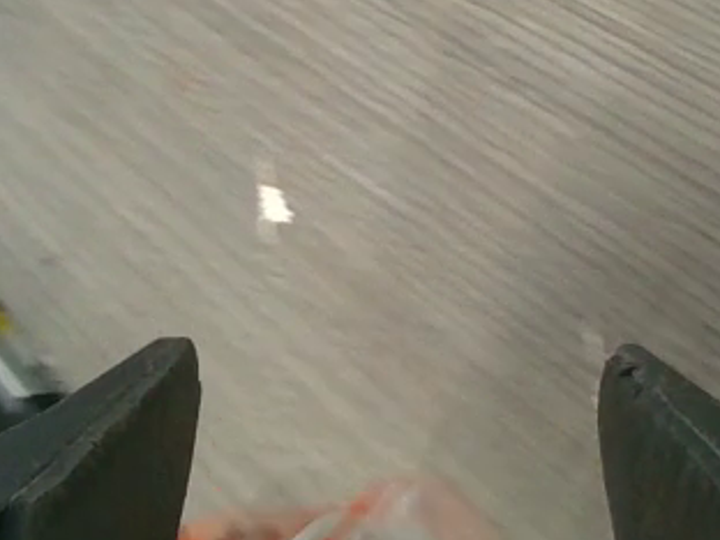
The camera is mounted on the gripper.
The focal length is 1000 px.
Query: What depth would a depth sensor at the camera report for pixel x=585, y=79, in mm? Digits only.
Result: 207
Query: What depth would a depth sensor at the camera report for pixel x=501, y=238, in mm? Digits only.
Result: 223
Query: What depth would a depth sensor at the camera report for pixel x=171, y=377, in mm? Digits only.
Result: 135
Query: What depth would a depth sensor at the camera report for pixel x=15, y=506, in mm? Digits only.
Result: 88
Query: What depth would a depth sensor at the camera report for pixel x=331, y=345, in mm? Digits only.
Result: 257
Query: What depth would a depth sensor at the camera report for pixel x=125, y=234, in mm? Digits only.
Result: 310
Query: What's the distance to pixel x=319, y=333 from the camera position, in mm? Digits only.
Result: 259
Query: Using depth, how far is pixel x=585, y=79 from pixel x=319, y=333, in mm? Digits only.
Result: 96
